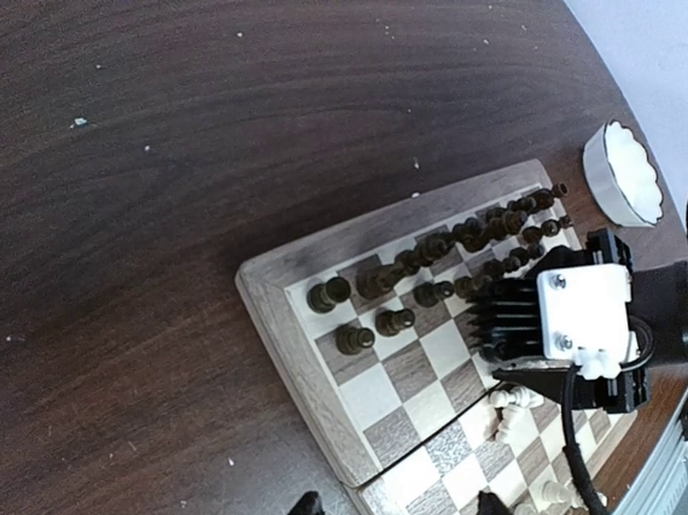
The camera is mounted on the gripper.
**Question:** The white scalloped bowl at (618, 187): lateral and vertical shift needed to align the TCP?
**Answer:** right 9.4 inches and up 1.6 inches

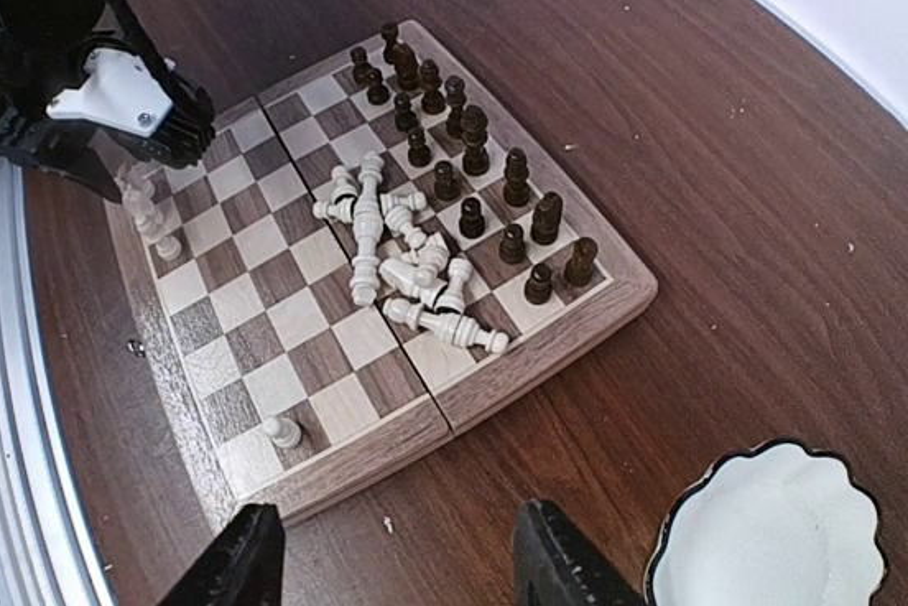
**Question:** The white scalloped bowl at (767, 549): lateral and vertical shift needed to align the TCP?
**Answer:** right 8.0 inches and down 6.2 inches

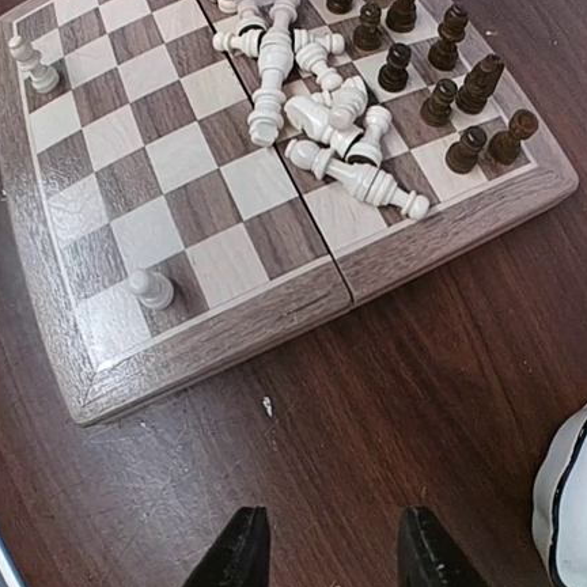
**Question:** The square wooden chessboard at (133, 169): lateral and vertical shift needed to align the TCP?
**Answer:** left 3.8 inches and up 2.2 inches

